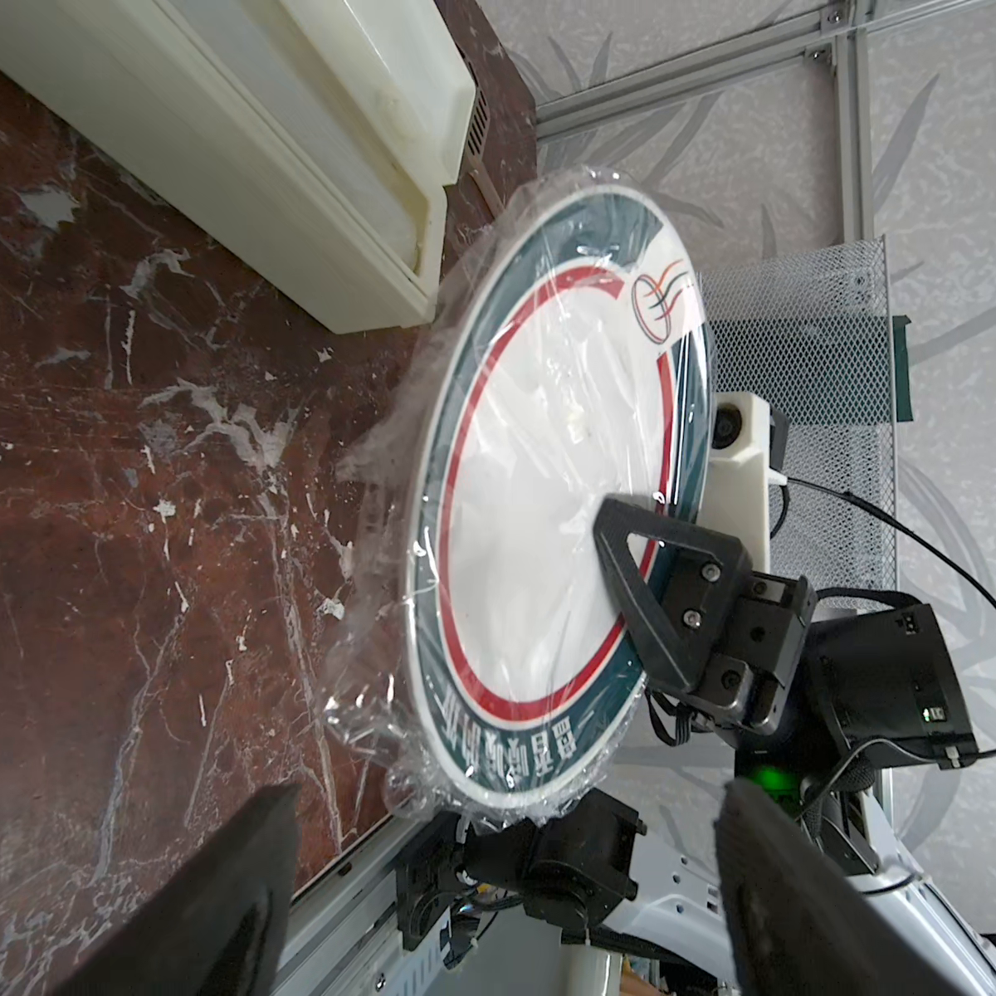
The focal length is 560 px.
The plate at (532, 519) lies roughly 0.09 meters from the fingertips.
